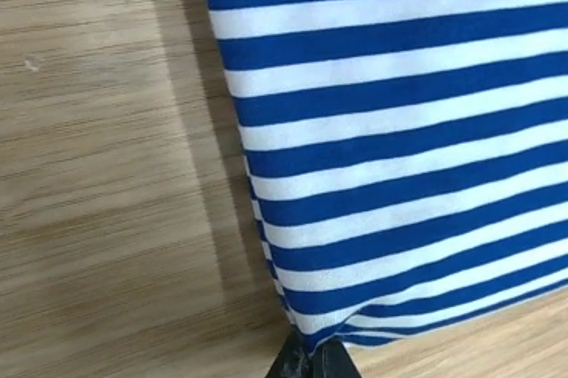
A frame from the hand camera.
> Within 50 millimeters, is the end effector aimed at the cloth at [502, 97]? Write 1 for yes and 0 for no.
0
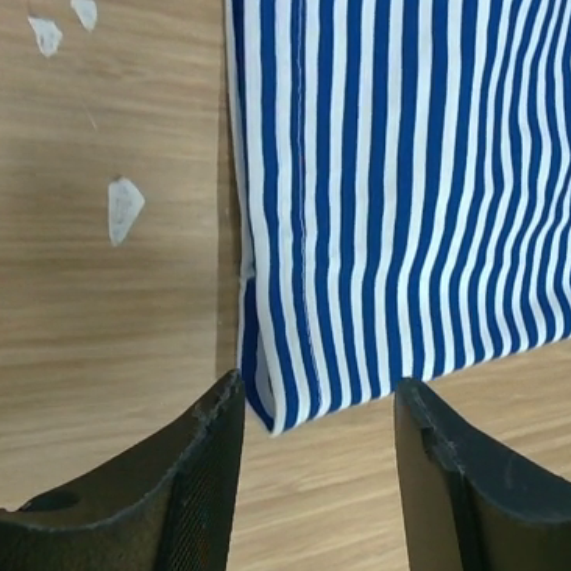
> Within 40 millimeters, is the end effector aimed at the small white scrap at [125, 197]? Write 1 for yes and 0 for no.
0
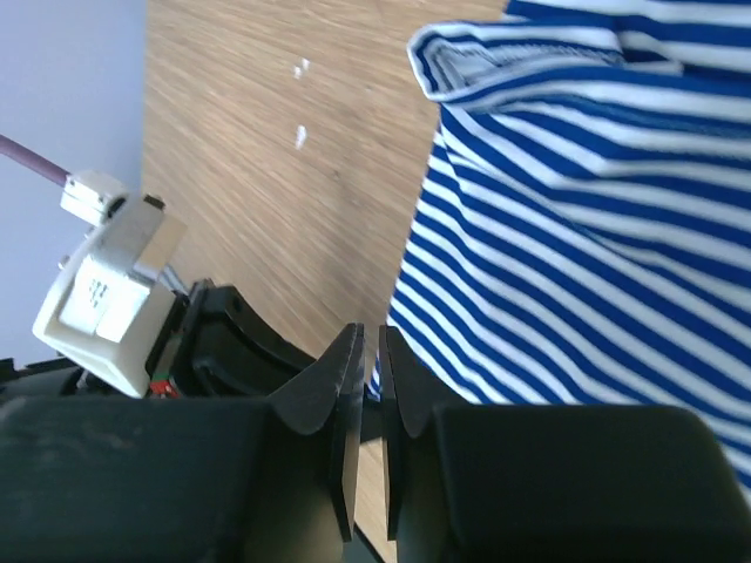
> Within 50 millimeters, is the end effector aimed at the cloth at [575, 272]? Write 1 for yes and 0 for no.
0
